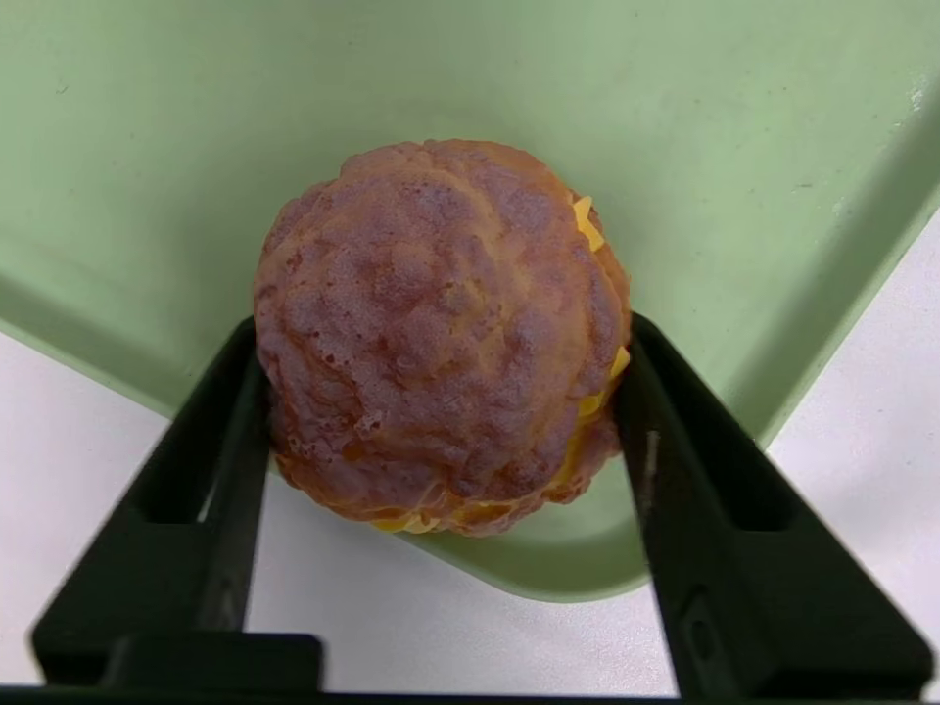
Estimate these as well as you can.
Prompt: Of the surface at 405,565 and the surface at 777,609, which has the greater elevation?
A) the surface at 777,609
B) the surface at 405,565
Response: A) the surface at 777,609

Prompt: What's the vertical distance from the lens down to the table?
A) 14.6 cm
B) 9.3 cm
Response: A) 14.6 cm

